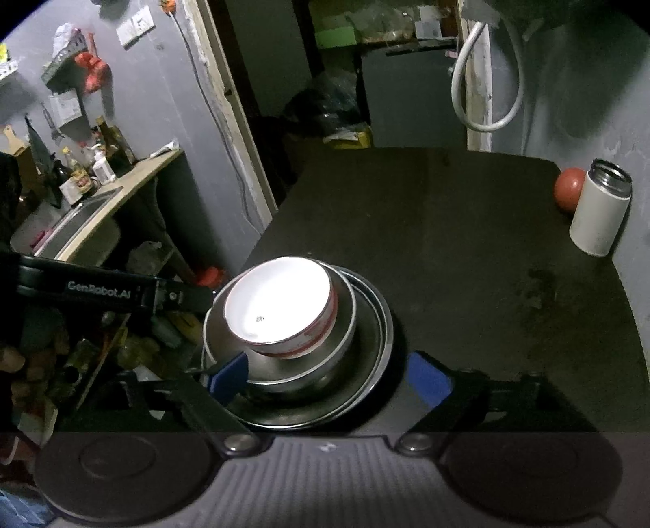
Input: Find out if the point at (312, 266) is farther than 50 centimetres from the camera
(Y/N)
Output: N.
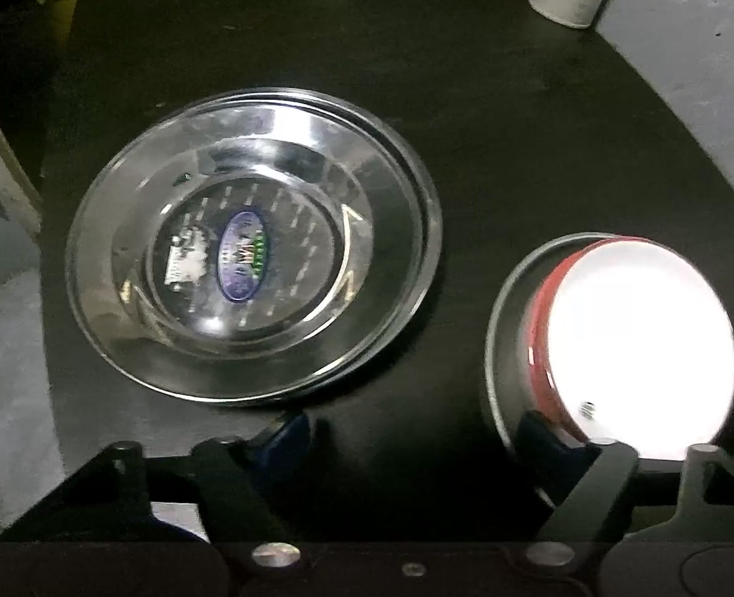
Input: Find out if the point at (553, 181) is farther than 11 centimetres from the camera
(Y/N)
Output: Y.
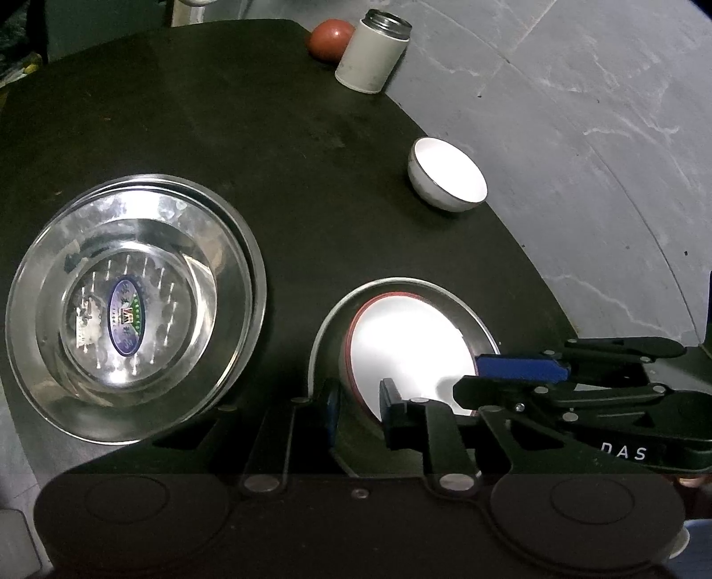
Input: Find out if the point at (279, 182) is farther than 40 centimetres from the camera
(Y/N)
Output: N.
